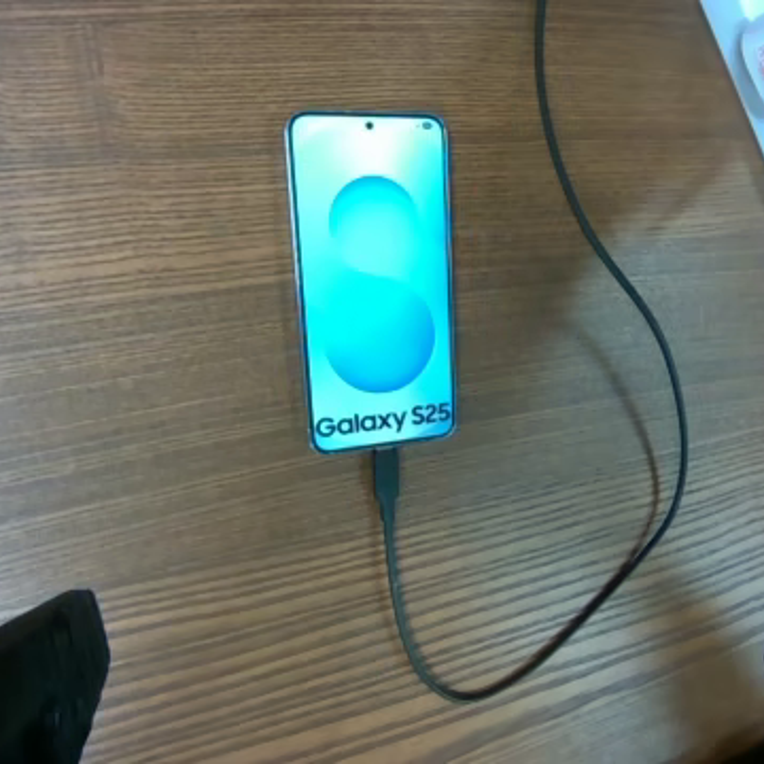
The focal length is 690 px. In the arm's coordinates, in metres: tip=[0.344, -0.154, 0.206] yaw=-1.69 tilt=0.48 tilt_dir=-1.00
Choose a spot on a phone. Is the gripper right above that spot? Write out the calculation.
Phone: at (366, 158)
Where the gripper would land: (251, 387)
Offset right in the image: about 0.050 m
Offset up in the image: about 0.098 m
Image right, in the arm's axes = (cos(yaw), sin(yaw)) = (cos(-1.69), sin(-1.69)) = (-0.119, -0.993)
Image up, in the arm's axes = (-sin(yaw), cos(yaw)) = (0.993, -0.119)
Move = offset right * image right + offset up * image up = 0.050 * (-0.119, -0.993) + 0.098 * (0.993, -0.119) = (0.091, -0.061) m
Goal = tip + move = (0.344, -0.154) + (0.091, -0.061) = (0.435, -0.215) m
Length of the move = sqrt(0.091^2 + (-0.061)^2) = 0.110 m
Lined up (within 0.02 m)? 0.110 >= 0.02, so no
